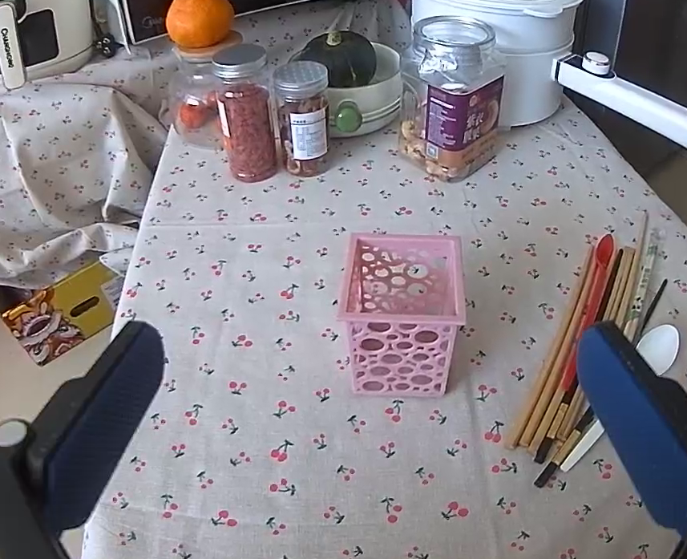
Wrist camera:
the spot at <24, 141> vs the spot at <675, 51>, which is further away
A) the spot at <24, 141> B) the spot at <675, 51>
B
closer one? the spot at <3, 46> / the spot at <95, 71>
A) the spot at <95, 71> B) the spot at <3, 46>
B
Could you estimate how far the spot at <236, 58> is from the camera?
A) 0.899m B) 0.221m C) 0.446m D) 0.110m
C
Which is the far one, the spot at <603, 10> or the spot at <670, 235>?
A) the spot at <603, 10> B) the spot at <670, 235>
A
How far from the spot at <670, 235> is the spot at <95, 71>?
A) 0.763m B) 2.293m C) 3.975m D) 1.323m
A
Distance from the spot at <675, 51> to the spot at <3, 46>?
A) 1.102m B) 1.598m
A
